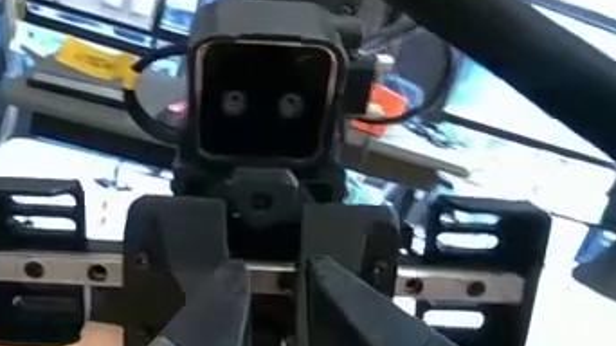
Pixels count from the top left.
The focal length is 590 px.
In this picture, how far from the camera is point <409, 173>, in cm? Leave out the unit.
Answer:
101.2
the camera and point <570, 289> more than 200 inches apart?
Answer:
no
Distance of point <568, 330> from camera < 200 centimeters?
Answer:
yes
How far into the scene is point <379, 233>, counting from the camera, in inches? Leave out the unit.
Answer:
6.8
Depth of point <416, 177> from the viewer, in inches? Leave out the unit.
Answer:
40.1
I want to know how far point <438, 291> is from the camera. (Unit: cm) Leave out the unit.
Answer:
19.6
